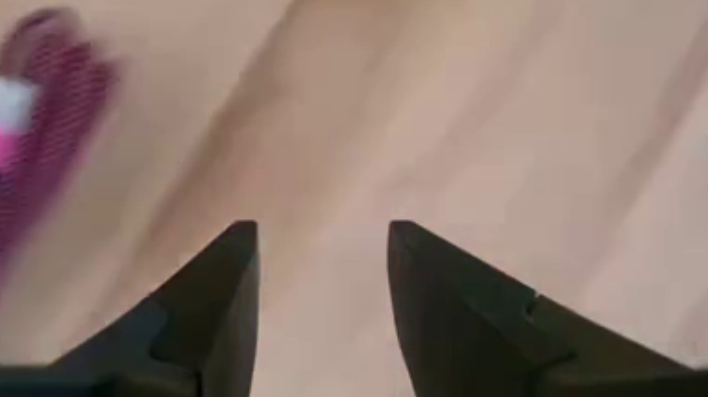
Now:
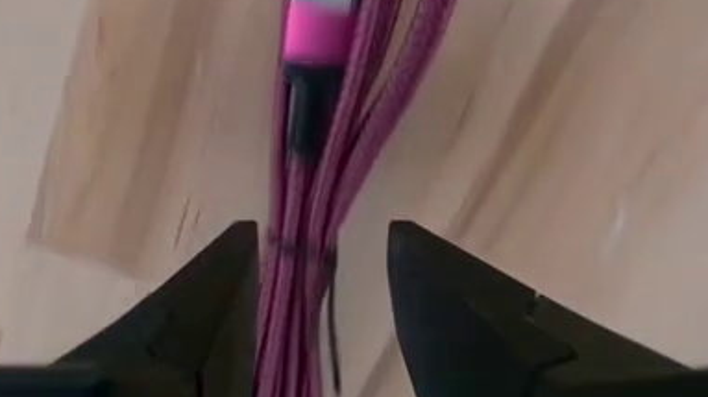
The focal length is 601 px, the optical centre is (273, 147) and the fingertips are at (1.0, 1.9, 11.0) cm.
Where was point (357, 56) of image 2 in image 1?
[9, 167]
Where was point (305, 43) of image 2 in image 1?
out of view
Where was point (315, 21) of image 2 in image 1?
out of view
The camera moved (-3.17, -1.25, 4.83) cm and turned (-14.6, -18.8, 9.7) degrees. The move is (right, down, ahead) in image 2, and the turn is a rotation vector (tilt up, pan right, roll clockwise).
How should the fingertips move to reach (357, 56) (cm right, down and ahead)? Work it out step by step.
Match in image 1: (9, 167)
Lens distortion: small
With the camera's turn undone = (9, 167) rotated by (14.6, 18.8, -9.7) degrees = (213, 41)
Disparity in x = 213 - 357 = -144 px
Pixels from centre = 213 - 273 = -60 px
Depth = (focal length · move right - pixels from centre · move ahead) / disparity = (601 · (-3.17) - (-60) · 4.83) / (-144) = (-1905.17 - (-289.8)) / (-144) = -1615.37 / (-144) = 11.2 cm
Right of the camera = (x - centre x) · depth / focal length = (357 - 273) · 11.2 / 601 = 1.6 cm
Down from the camera = (y - centre y) · depth / focal length = (56 - 147) · 11.2 / 601 = -1.7 cm
From the fingertips = (right, down, depth) - fingertips = (1.6, -1.7, 11.2) - (1.0, 1.9, 11.0) = (0.6, -3.6, 0.2) cm
Between the fingers? no
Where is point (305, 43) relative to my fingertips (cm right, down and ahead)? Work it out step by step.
Match in image 1: out of view, so can't triangulate
Estimated depth ≈ 10.7 cm
Right of the camera = (x - centre x) · depth / focal length = (305 - 273) · 10.7 / 601 = 0.6 cm
Down from the camera = (y - centre y) · depth / focal length = (43 - 147) · 10.7 / 601 = -1.9 cm
From the fingertips = (right, down, depth) - fingertips = (0.6, -1.9, 10.7) - (1.0, 1.9, 11.0) = (-0.4, -3.8, -0.3) cm
Between the fingers? no
